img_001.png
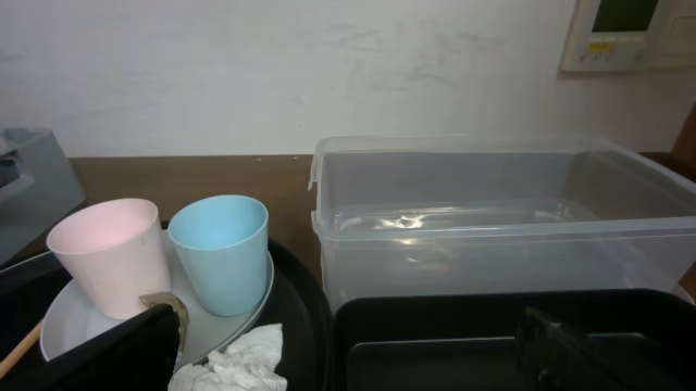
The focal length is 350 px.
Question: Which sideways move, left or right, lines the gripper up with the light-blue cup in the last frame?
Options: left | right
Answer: left

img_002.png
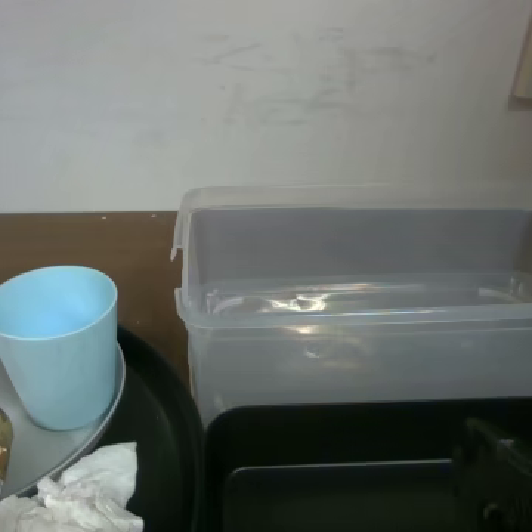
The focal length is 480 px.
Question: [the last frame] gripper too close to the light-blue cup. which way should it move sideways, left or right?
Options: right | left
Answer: right

